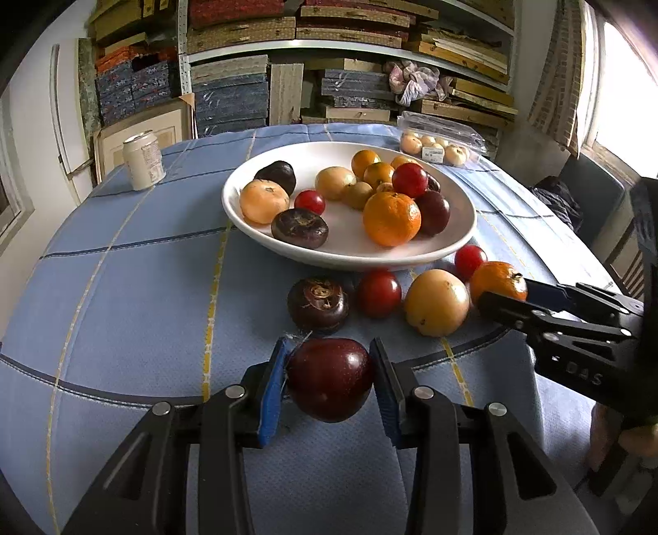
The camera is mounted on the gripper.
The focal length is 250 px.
Of the spot at pixel (x=337, y=98) and the spot at pixel (x=214, y=199), which one is farther from the camera?
the spot at pixel (x=337, y=98)
Of the spot at pixel (x=307, y=116) and the spot at pixel (x=424, y=172), which one is farther from the camera?
the spot at pixel (x=307, y=116)
Of the spot at pixel (x=500, y=150) and the spot at pixel (x=188, y=108), which one is farther from the camera?
the spot at pixel (x=500, y=150)
From where this photo was taken, how far away is the spot at pixel (x=261, y=492)? Roughly is fine.
around 4 inches
How far would I have to move to get from the spot at pixel (x=188, y=108) to the spot at pixel (x=424, y=172) in a straight line? Roughly is fine.
around 50 inches
Please give distance of the spot at pixel (x=261, y=492) from the spot at pixel (x=337, y=98). Roughly is fine.
around 55 inches
Tell me the distance between the spot at pixel (x=214, y=199) and the spot at pixel (x=500, y=150). Roughly is fine.
around 72 inches
